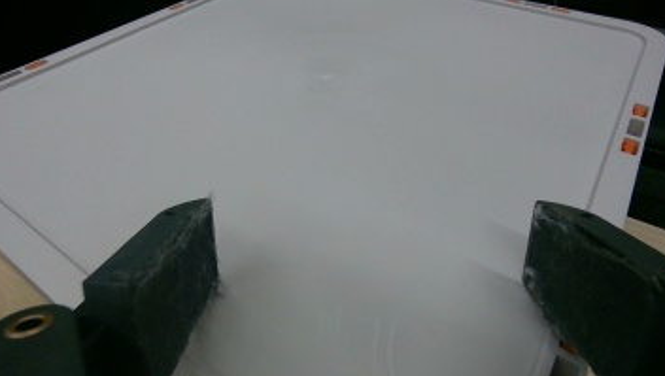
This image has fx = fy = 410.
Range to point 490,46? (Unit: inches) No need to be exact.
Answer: 8 inches
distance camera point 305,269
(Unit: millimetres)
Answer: 97 millimetres
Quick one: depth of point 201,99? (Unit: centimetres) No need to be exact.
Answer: 17 centimetres
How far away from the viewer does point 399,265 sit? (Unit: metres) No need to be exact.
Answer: 0.10 metres
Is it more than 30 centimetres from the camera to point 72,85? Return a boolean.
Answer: false
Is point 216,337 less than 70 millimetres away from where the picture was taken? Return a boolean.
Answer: false
